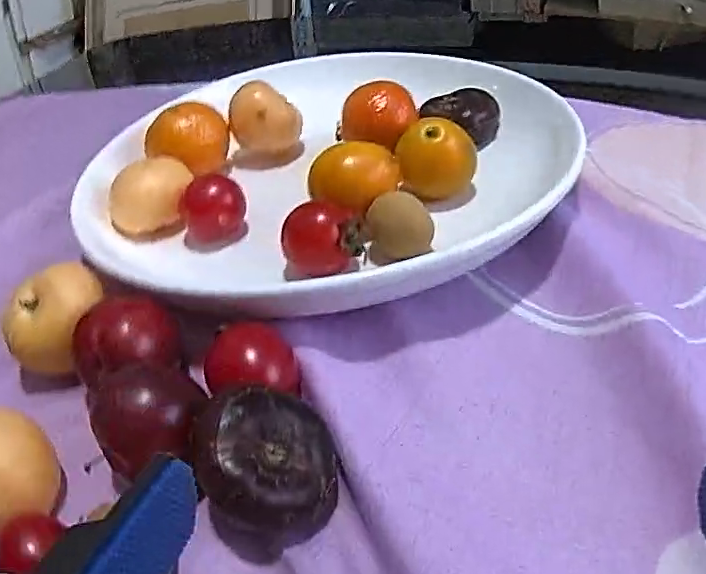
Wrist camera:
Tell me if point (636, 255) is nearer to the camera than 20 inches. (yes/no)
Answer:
Yes
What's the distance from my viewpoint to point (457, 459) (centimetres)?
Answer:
~18.1 centimetres
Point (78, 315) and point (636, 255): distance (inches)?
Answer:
~9.1 inches
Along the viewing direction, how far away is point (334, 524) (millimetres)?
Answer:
~168 millimetres
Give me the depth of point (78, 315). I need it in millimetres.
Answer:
~219 millimetres
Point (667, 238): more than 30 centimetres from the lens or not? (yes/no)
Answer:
No
